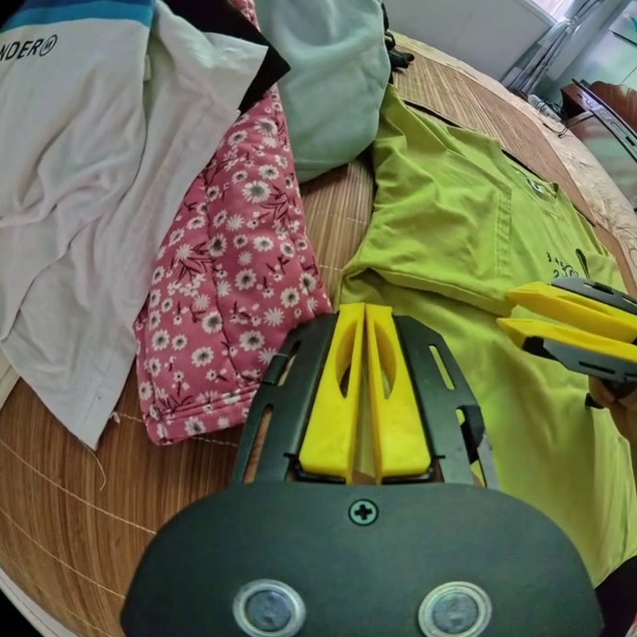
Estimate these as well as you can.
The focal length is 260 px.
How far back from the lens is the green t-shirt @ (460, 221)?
Around 266mm

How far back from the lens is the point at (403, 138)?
Around 288mm

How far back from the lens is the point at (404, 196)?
Around 255mm

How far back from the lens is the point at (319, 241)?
Around 245mm

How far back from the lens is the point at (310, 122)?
Around 219mm

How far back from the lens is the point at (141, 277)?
Around 165mm

